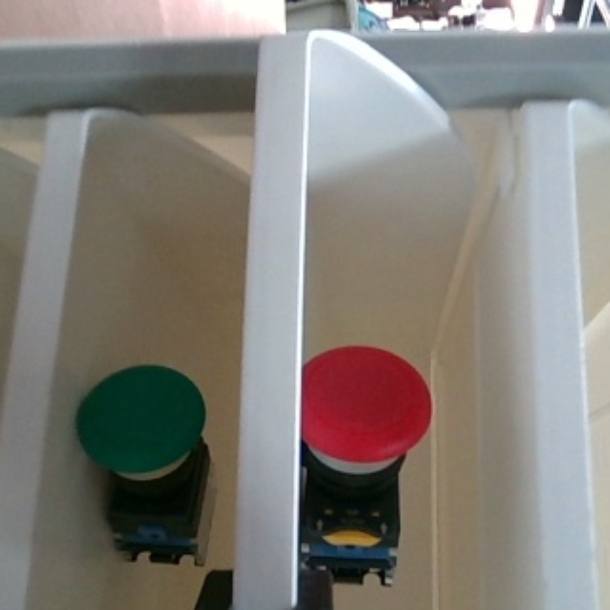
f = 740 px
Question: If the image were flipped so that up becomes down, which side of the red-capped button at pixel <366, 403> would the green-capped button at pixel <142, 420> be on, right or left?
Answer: left

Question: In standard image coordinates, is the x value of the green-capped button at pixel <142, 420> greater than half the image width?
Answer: no

